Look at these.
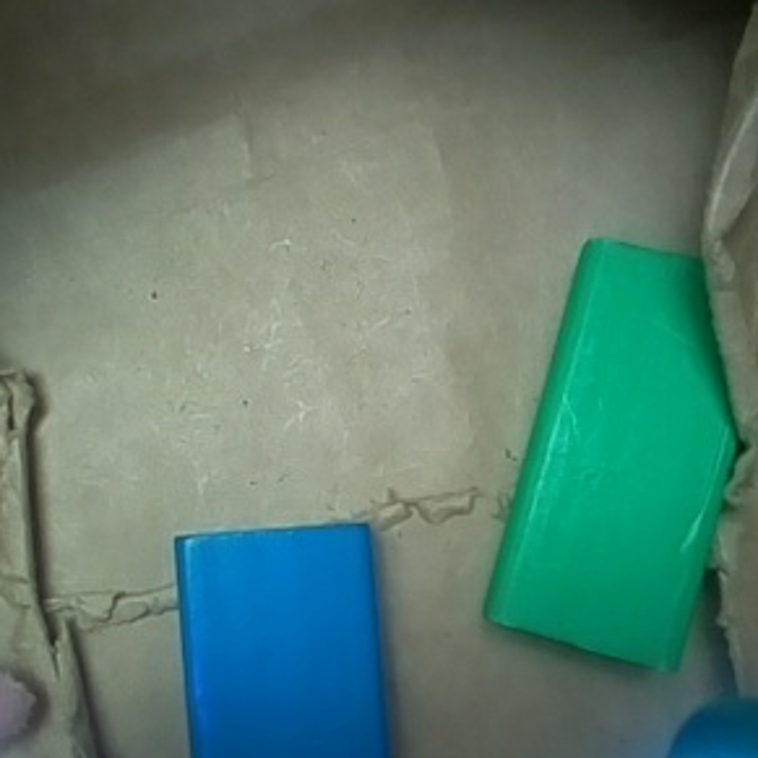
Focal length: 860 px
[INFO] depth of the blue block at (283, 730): 12.6 cm
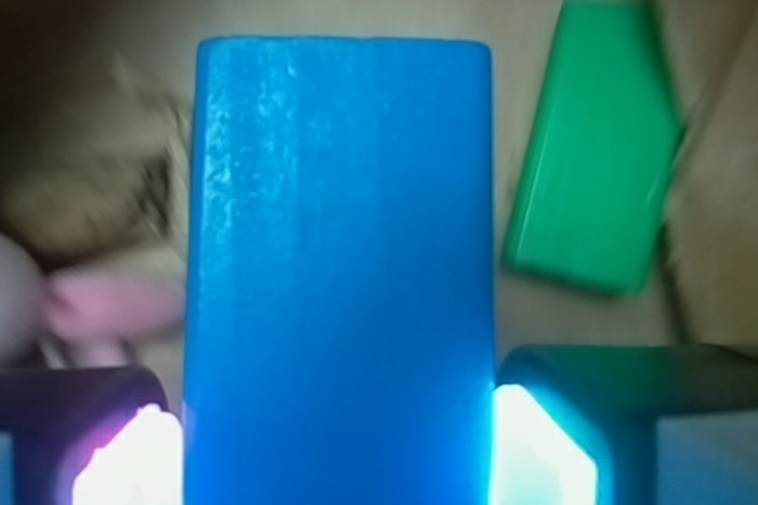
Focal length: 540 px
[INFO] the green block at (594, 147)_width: 2.8 cm
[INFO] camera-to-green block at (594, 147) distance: 11.1 cm
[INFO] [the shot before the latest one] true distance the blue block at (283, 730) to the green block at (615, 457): 6.4 cm
